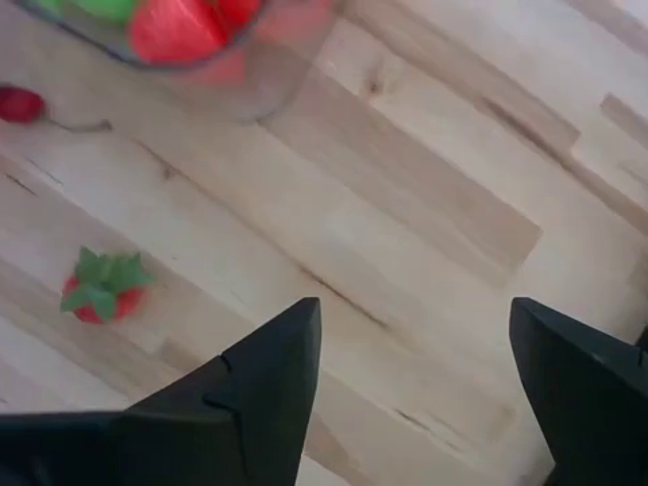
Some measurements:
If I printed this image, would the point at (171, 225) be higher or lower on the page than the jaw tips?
Higher.

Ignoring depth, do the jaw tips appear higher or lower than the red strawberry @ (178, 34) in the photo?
Lower.

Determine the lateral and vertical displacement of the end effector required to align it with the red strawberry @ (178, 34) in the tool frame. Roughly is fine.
Left by 10 cm / up by 7 cm.

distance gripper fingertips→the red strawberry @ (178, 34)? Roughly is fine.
17 cm.

